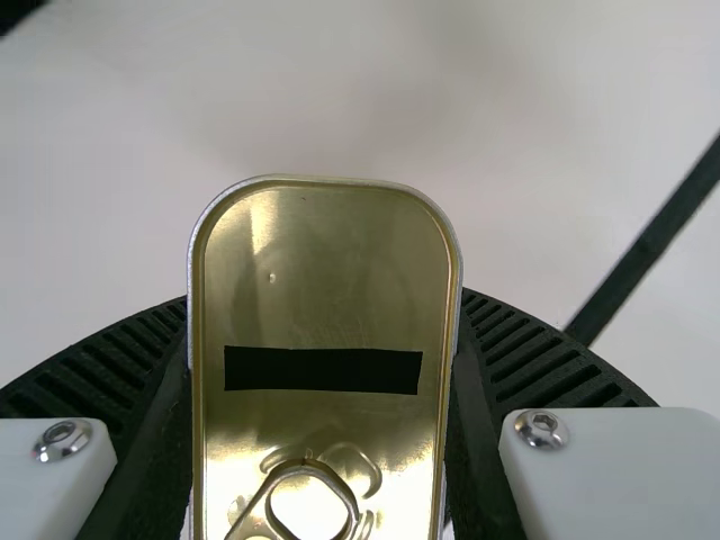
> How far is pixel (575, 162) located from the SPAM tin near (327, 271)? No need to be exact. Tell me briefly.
Estimated: 20 cm.
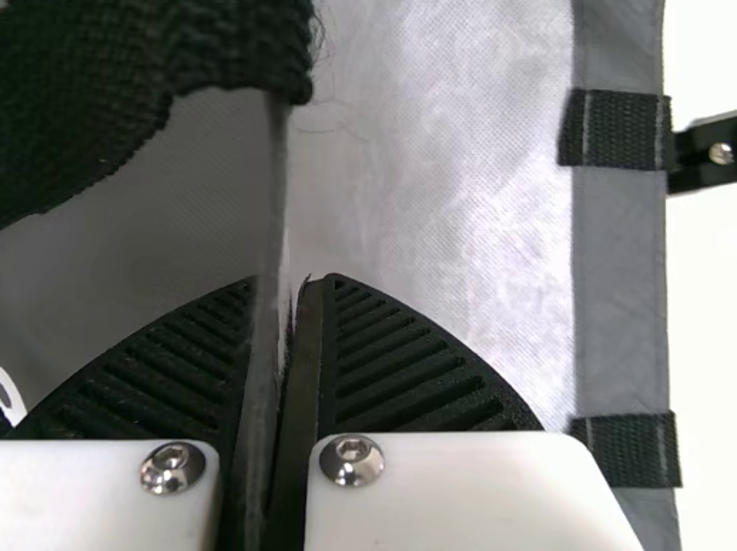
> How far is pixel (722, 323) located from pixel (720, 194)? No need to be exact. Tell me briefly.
Estimated: 12 cm.
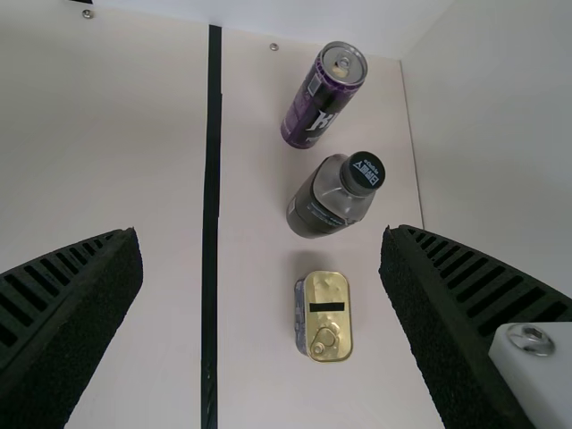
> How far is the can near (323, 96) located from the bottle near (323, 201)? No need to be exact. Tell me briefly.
Estimated: 12 cm.
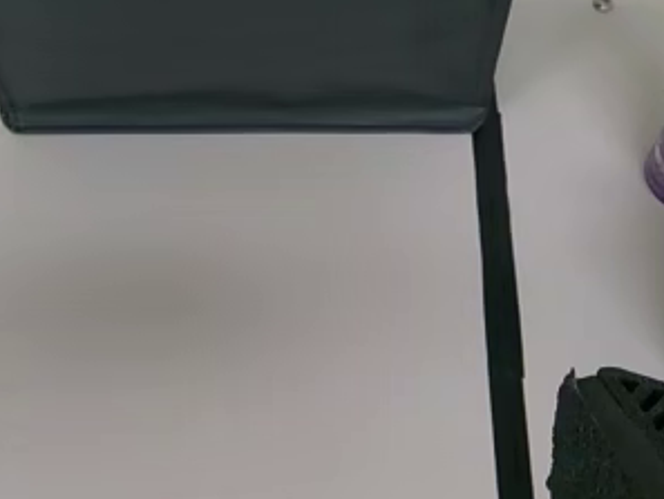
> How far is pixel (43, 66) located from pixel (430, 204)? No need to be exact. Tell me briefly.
Estimated: 23 cm.
